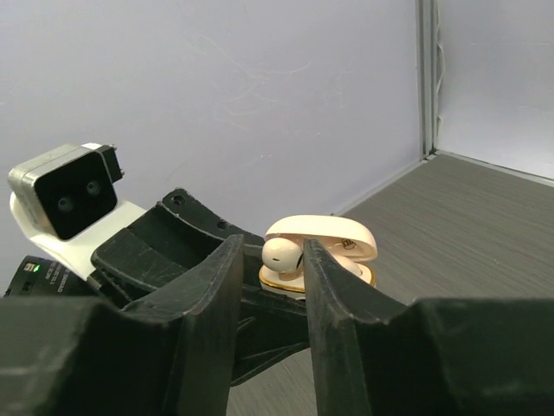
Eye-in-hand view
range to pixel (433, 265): 546 millimetres
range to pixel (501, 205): 613 millimetres
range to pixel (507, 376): 29 millimetres
